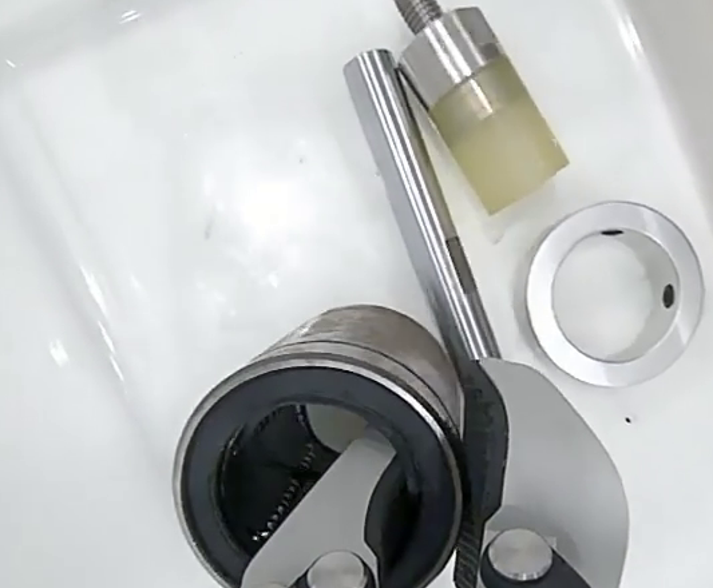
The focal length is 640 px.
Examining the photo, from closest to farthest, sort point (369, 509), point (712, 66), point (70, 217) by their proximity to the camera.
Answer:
point (369, 509), point (712, 66), point (70, 217)

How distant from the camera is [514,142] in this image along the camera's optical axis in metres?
0.164

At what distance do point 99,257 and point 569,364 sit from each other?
0.131 m

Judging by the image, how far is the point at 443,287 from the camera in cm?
17.5

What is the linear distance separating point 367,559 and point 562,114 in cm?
14.0

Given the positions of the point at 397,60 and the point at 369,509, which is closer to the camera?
the point at 369,509

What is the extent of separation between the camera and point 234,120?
0.186 metres

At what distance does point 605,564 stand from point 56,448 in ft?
0.509

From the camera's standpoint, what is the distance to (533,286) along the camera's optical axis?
17.9 cm

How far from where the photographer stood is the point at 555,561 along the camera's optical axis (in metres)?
0.080

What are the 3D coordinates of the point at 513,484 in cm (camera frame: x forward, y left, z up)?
(9.5, -2.3, -3.0)

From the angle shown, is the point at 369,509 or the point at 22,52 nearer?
the point at 369,509

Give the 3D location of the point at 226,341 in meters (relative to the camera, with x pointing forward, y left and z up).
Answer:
(0.185, 0.036, -0.014)

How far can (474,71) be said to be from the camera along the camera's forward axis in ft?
0.535

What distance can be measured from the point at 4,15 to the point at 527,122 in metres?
0.138

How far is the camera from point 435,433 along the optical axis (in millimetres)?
111

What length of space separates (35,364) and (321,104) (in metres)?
0.104

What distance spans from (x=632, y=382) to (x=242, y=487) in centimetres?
11.4

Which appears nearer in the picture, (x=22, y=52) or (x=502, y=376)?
(x=502, y=376)

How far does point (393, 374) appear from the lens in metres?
0.115

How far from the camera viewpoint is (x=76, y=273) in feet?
0.615

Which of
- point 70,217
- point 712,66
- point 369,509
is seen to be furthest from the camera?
point 70,217

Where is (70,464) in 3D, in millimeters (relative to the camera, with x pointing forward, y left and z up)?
(186, 79, -48)
